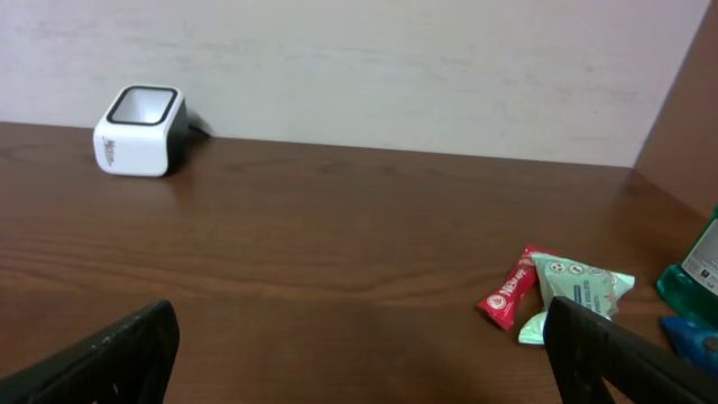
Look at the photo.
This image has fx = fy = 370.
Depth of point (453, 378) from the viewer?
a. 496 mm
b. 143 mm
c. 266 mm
c
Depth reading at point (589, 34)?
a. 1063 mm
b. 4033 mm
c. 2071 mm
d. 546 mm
d
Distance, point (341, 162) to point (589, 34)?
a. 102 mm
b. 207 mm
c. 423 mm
c
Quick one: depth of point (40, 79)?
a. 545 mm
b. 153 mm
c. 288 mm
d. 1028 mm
a
